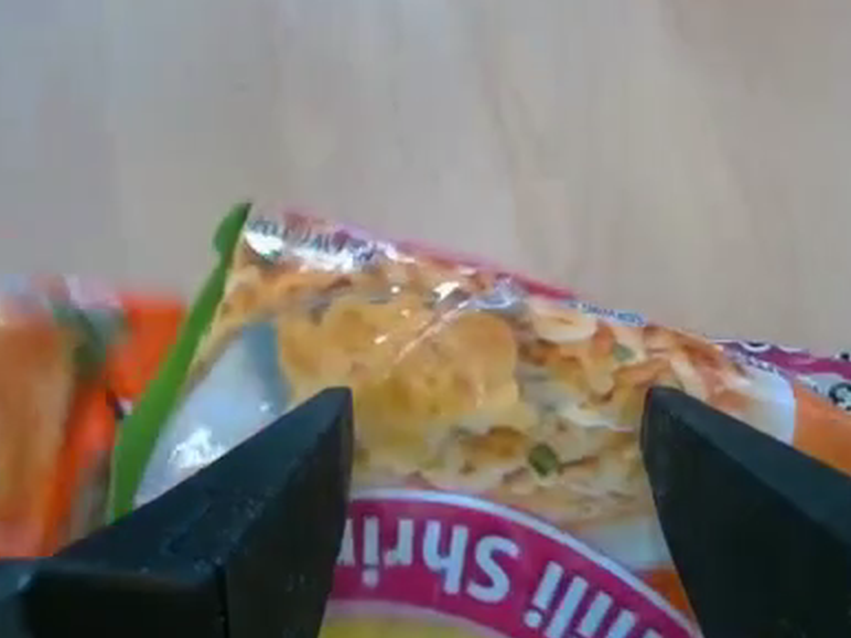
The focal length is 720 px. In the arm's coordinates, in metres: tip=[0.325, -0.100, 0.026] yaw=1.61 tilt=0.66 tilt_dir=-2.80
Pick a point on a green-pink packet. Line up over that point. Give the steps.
Green-pink packet: pixel (556, 383)
Where the gripper would land: (497, 416)
Error right in the picture ≈ 0.009 m
Error up in the picture ≈ 0.006 m
Picture right, in the arm's axes = (cos(yaw), sin(yaw)) = (cos(1.61), sin(1.61)) = (-0.039, 0.999)
Picture up, in the arm's axes = (-sin(yaw), cos(yaw)) = (-0.999, -0.039)
Move = error right × picture right + error up × picture up = 0.009 × (-0.039, 0.999) + 0.006 × (-0.999, -0.039) = (-0.006, 0.009) m
New position = tip + move = (0.325, -0.100) + (-0.006, 0.009) = (0.319, -0.091) m
Length of the move = √((-0.006)² + 0.009²) = 0.011 m
Lined up before the move (within 0.02 m)? 0.011 < 0.02, so yes
